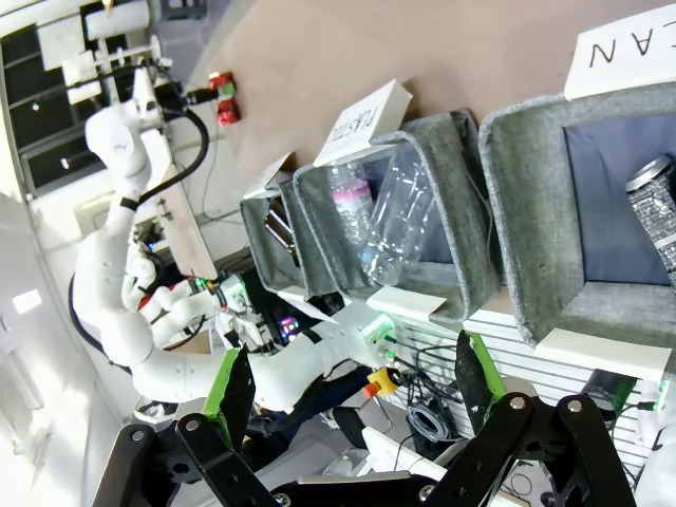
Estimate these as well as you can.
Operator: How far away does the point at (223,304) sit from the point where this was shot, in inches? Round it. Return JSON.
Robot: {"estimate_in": 83}
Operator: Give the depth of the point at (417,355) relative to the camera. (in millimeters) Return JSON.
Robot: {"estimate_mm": 894}
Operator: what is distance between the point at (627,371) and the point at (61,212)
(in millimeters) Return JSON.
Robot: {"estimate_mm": 6198}
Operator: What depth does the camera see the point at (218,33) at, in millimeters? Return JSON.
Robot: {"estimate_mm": 2643}
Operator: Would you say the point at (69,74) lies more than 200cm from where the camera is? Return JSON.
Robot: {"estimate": true}
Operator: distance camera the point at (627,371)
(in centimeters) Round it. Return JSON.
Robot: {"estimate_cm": 24}
